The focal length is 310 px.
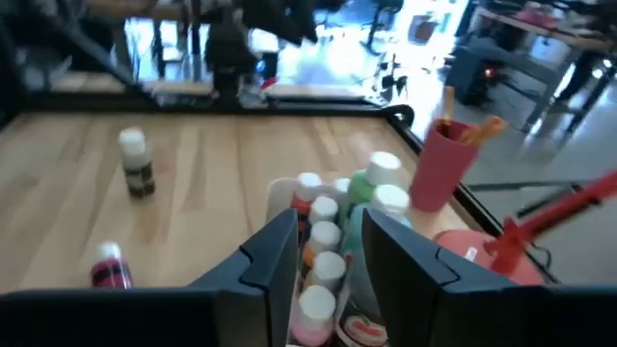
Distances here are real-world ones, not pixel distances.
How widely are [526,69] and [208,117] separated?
3.231m

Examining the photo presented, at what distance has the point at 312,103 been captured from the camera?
2.427 ft

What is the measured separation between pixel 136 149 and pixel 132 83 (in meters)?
0.273

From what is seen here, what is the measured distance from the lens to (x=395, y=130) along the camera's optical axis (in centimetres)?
70.9

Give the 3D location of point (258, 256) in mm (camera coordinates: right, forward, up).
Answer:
(-11, 70, -19)

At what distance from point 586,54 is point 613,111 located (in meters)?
1.358

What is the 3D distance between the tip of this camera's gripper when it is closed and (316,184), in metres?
0.233

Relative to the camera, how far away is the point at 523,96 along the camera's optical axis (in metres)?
3.009

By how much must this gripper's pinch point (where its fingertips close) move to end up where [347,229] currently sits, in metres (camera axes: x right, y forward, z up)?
(0.024, 0.155, -0.032)

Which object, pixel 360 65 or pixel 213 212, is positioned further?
pixel 360 65

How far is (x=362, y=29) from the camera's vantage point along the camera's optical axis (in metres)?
4.717

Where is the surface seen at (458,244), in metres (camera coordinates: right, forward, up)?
(0.197, 0.405, -0.096)

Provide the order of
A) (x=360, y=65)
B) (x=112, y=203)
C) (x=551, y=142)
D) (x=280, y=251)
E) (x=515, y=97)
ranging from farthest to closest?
(x=360, y=65), (x=515, y=97), (x=551, y=142), (x=112, y=203), (x=280, y=251)

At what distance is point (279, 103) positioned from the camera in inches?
27.88

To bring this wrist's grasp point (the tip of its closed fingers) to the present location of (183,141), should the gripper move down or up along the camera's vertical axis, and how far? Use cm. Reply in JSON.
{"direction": "up", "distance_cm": 7.1}

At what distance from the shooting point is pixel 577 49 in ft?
8.253

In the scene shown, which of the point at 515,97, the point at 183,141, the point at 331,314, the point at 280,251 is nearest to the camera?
the point at 280,251

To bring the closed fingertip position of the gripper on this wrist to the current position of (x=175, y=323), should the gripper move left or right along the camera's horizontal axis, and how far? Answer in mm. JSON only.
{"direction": "left", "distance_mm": 25}

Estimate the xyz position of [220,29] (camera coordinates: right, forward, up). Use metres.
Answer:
(-0.156, 0.563, 0.254)

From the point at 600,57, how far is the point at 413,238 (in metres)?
3.879

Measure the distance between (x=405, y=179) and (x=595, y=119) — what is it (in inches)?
162.99

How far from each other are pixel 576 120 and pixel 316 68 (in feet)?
8.813

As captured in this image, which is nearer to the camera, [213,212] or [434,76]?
[213,212]

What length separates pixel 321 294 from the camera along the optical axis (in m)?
0.235

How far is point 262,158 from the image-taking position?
551 millimetres

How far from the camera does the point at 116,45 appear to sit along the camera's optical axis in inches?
58.59

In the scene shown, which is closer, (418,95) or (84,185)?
(84,185)
